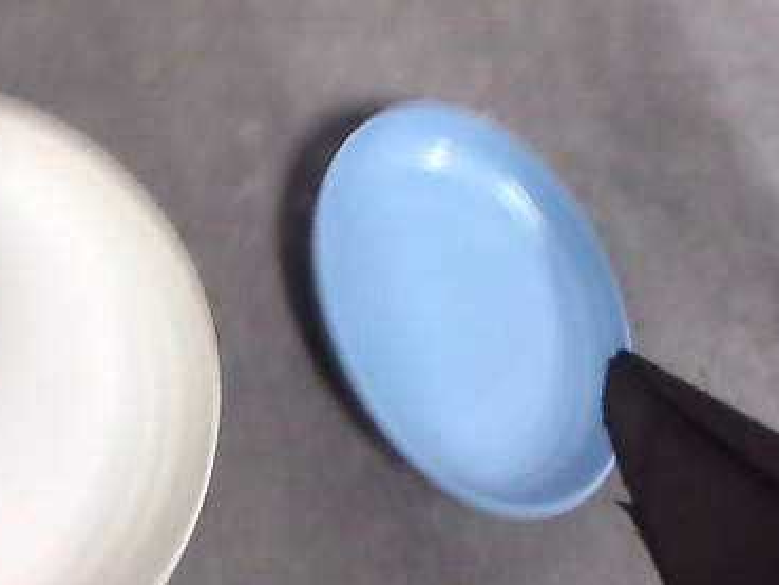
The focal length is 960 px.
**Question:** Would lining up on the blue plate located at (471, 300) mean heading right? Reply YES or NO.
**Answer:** YES

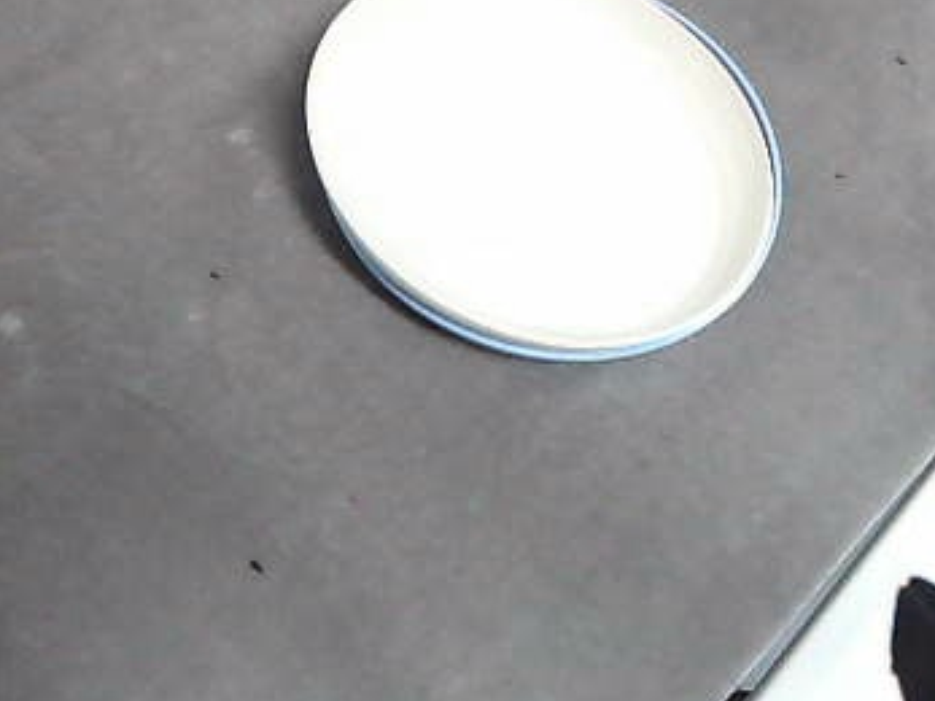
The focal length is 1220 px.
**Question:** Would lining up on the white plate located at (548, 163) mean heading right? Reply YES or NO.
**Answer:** YES

